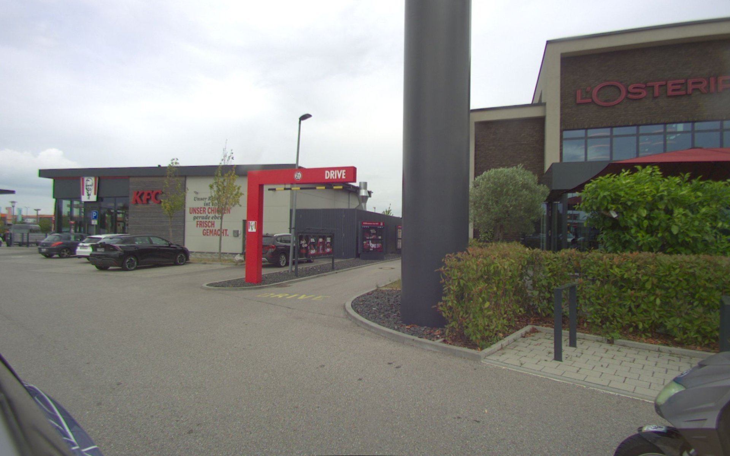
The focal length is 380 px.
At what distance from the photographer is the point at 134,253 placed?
1613 centimetres

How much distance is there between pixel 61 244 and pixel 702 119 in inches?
1288

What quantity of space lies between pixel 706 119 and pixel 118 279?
22788 millimetres

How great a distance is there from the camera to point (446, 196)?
6.30 m

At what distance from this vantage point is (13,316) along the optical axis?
7067 mm

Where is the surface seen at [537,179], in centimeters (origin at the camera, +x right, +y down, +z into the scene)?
(469, -119, 997)

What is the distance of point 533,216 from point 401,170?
4693 millimetres

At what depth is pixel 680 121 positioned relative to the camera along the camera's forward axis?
15.1 meters

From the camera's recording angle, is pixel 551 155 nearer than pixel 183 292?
No

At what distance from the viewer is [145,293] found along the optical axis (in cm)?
965

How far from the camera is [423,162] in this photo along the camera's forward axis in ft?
21.2

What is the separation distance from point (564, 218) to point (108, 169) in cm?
3150

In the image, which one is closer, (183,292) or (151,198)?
(183,292)

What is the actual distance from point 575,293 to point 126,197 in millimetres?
31816

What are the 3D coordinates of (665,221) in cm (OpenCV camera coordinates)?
(438, -8, 543)

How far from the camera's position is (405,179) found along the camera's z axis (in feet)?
22.1

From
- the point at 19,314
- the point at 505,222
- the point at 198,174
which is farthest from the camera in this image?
the point at 198,174

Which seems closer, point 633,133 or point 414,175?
point 414,175

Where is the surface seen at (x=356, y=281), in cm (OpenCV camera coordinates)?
(-8, 170, 1215)

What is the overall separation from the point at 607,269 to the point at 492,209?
437 cm

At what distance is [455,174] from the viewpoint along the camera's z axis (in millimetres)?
6421

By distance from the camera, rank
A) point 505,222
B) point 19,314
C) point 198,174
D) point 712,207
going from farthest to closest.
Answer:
point 198,174
point 505,222
point 19,314
point 712,207

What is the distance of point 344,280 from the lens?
1245 cm
